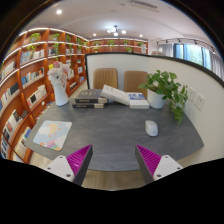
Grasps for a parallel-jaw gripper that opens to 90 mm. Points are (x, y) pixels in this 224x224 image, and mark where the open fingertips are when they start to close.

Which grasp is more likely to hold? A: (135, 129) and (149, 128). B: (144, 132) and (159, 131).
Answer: B

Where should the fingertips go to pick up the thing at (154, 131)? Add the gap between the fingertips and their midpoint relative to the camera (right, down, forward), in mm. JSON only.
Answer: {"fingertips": [[143, 128], [158, 132]], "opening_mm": 87, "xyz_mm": [202, 98, 416]}

